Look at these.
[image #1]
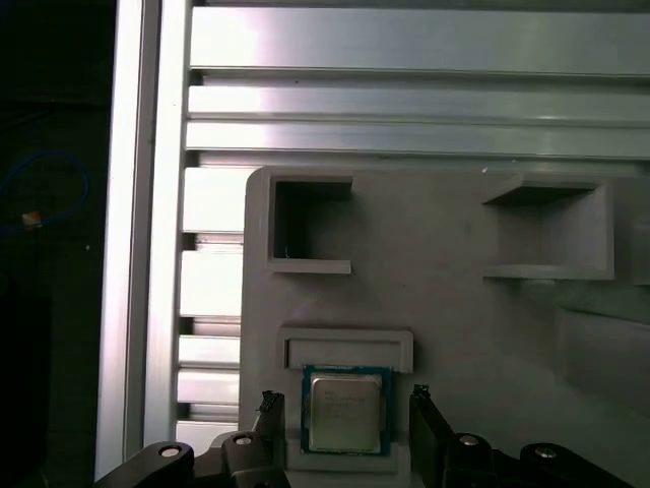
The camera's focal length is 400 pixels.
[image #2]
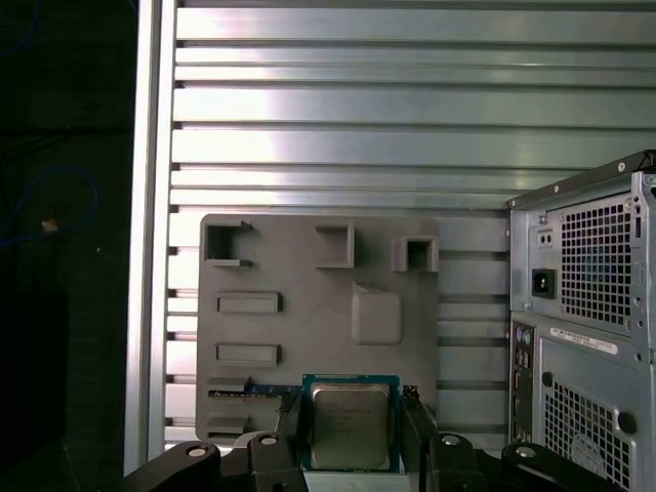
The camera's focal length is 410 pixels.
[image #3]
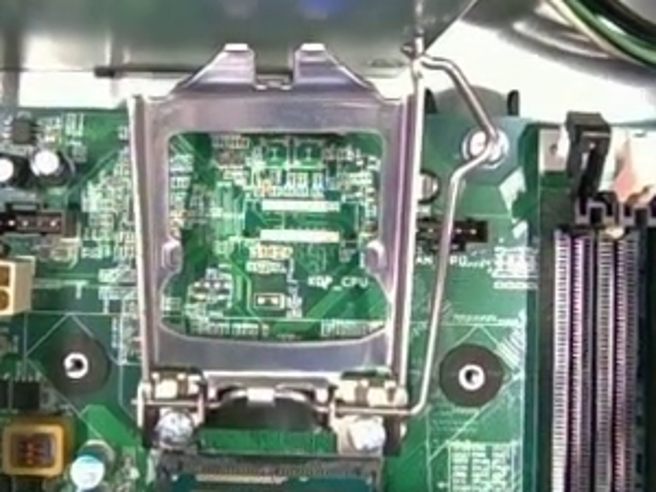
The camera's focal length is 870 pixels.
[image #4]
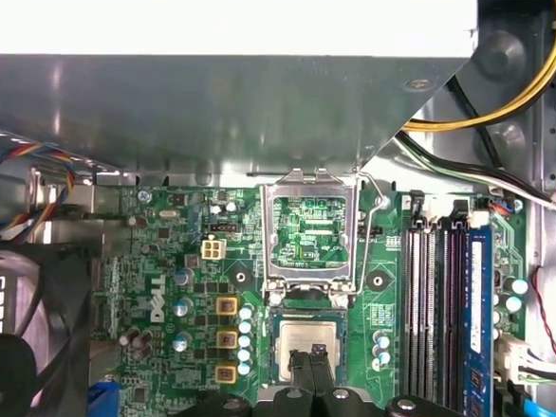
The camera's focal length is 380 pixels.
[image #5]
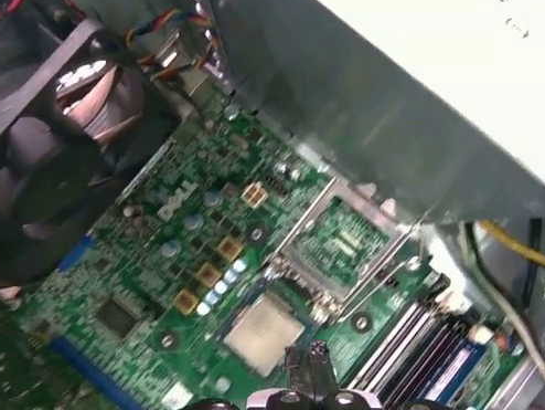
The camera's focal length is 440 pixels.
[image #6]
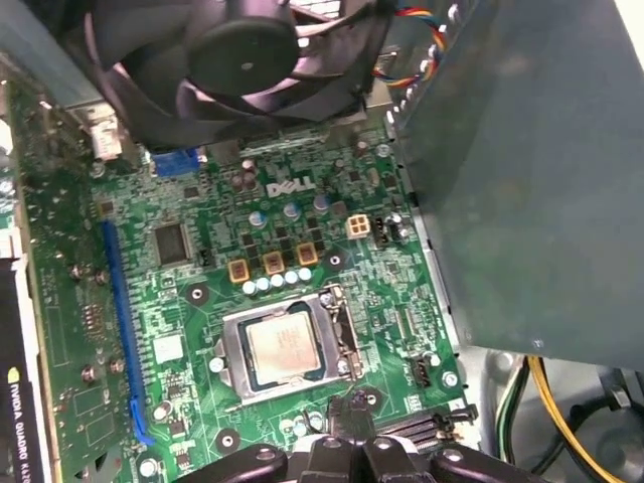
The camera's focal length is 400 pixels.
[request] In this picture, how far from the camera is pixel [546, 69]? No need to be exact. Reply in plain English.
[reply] 0.12 metres or so.
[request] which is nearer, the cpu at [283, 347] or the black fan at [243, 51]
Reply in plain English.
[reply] Looks like the black fan.
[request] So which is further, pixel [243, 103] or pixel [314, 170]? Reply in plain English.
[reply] I'd go with pixel [314, 170].
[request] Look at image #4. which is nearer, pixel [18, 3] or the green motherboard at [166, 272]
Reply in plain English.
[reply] Pixel [18, 3] is closer to the camera.
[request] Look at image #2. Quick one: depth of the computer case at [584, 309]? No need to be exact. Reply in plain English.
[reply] It's roughly 0.28 metres from the lens.
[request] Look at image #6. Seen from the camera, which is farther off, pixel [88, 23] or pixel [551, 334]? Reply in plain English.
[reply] The farther one is pixel [551, 334].
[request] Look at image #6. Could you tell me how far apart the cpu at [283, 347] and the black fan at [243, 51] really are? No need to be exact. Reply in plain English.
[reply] Best guess: 0.14 metres.
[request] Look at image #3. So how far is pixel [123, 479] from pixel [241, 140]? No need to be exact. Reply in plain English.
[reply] Approximately 0.07 metres.
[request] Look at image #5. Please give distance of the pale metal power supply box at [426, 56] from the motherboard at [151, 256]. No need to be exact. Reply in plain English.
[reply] Just about 0.18 metres.
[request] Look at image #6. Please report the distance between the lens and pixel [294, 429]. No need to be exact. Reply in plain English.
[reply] 0.20 metres, roughly.
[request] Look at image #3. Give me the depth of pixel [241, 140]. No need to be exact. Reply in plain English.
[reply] I'd estimate 0.16 metres.
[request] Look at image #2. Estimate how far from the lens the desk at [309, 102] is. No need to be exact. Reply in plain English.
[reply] 0.38 metres from the camera.
